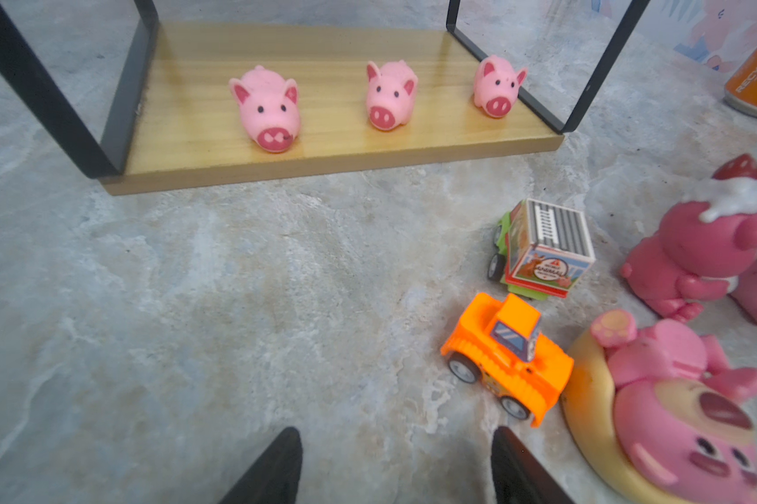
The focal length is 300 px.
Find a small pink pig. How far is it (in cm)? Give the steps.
Position in the image: (265, 94)
Opposite edges: (256, 66), (285, 150)
Span in pixels = √((285 − 256)² + (150 − 66)²) = 89 px
True span ≈ 4.8 cm
Distance from the camera = focal length × true span / span in pixels = 300 × 4.8 / 89 = 16.2 cm
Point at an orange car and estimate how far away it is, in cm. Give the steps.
Position in the image: (496, 349)
Opposite edges: (488, 387), (540, 315)
Span in pixels = √((540 − 488)² + (387 − 315)²) = 89 px
True span ≈ 3.1 cm
Distance from the camera = focal length × true span / span in pixels = 300 × 3.1 / 89 = 10.4 cm
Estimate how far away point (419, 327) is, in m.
0.132
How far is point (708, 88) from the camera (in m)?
0.361
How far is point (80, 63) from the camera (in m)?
0.219
